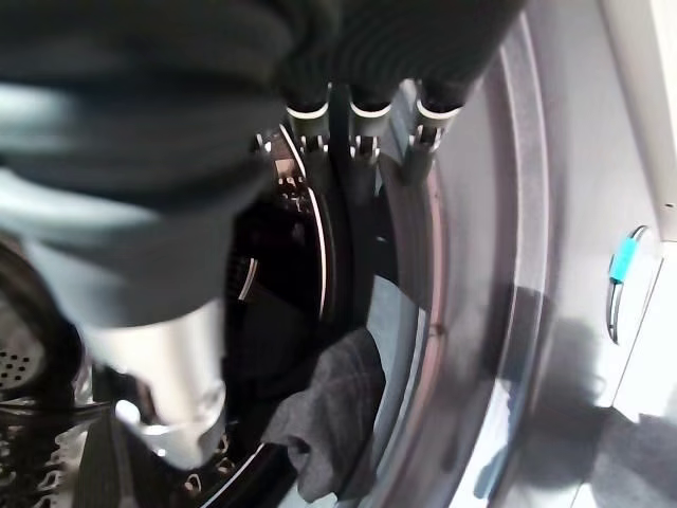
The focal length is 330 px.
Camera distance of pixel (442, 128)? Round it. 5 inches, roughly.
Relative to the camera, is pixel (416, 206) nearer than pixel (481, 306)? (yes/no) Yes.
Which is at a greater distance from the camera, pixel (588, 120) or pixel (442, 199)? Pixel (588, 120) is the farther one.
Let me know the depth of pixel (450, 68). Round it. Around 3 inches.
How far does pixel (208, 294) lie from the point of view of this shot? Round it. Close to 3 inches.
